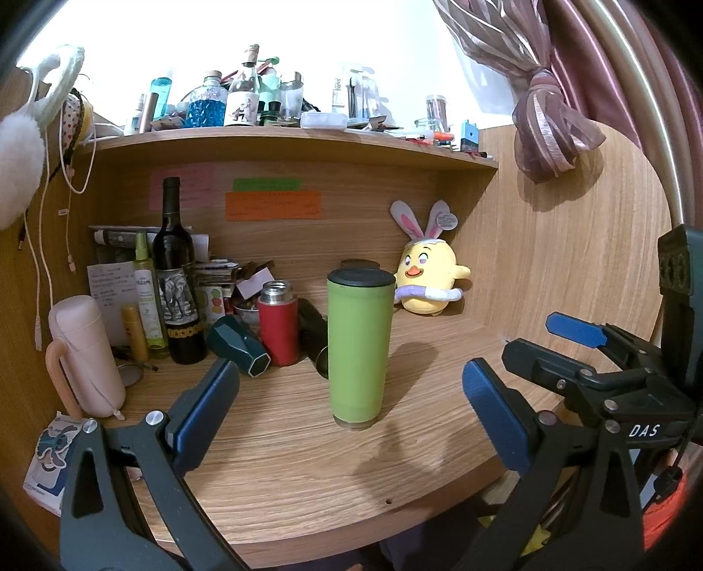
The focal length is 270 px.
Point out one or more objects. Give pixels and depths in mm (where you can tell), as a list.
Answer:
- wine bottle [177,277]: 333 mm
- pink bottle [83,356]
- red flask [278,323]: 379 mm
- wooden desk [280,444]: 253 mm
- tall green cup [358,347]: 249 mm

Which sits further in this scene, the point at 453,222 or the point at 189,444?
the point at 453,222

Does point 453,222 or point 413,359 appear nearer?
point 413,359

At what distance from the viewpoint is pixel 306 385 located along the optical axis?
0.364m

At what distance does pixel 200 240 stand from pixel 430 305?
479mm

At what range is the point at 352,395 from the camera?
0.266 m

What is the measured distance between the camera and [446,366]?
416 millimetres

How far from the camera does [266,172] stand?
517 mm

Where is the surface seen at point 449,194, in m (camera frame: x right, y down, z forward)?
(0.249, -0.233, 0.632)

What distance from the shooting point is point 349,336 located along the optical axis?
246 mm

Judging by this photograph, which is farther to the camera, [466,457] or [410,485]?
[466,457]

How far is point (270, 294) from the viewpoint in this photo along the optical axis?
0.373 m

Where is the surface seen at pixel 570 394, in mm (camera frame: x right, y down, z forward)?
(100, 50, 85)

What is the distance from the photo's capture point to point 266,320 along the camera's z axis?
37.8 centimetres

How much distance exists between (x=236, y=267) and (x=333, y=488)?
386 millimetres

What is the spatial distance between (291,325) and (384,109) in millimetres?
569

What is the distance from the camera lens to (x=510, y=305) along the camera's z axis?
19.28 inches

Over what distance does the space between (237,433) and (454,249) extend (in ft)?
1.987
